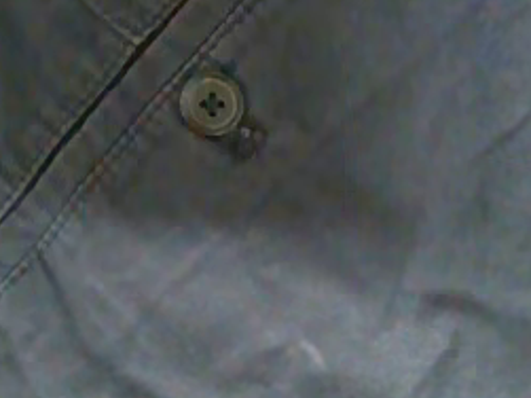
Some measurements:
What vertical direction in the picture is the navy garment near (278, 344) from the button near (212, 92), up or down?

down

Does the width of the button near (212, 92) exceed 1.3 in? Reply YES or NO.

NO

